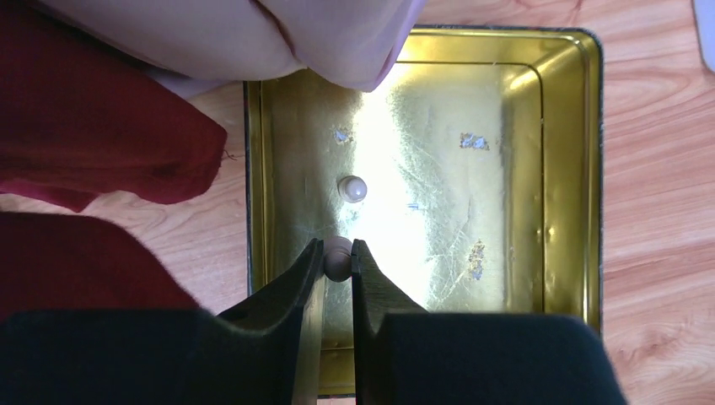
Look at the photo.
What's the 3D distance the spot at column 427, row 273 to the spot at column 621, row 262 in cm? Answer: Roughly 12.8 cm in a straight line.
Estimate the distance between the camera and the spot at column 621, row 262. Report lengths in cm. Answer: Roughly 23.1 cm from the viewpoint.
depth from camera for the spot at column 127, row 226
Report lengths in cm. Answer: I'd estimate 20.6 cm.
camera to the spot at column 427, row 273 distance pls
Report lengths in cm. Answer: 21.8 cm.
